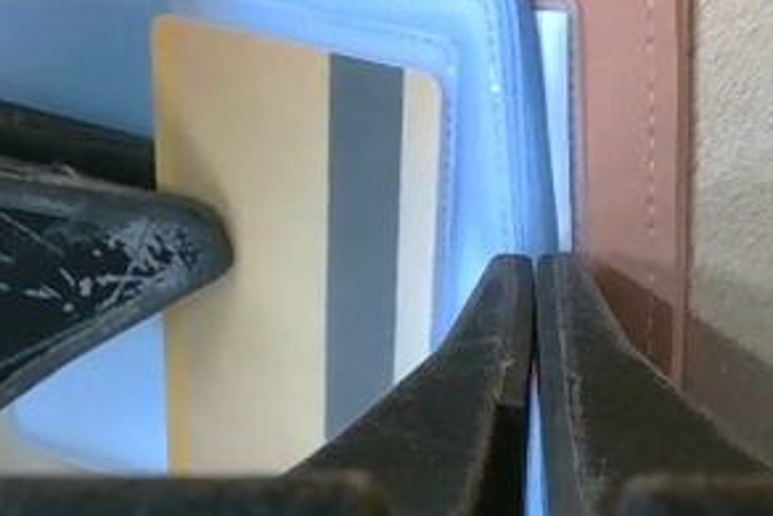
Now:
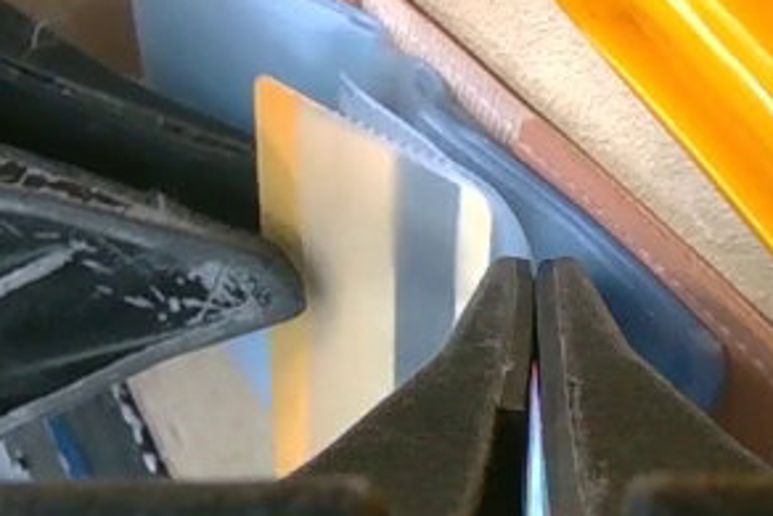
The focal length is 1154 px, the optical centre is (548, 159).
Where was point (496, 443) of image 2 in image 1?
on the gripper
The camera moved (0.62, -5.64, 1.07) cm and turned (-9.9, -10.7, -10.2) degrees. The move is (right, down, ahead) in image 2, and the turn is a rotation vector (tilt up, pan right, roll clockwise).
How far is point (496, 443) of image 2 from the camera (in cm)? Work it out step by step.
In image 1: it moves with the camera, so can't triangulate
Depth ~ 8.5 cm
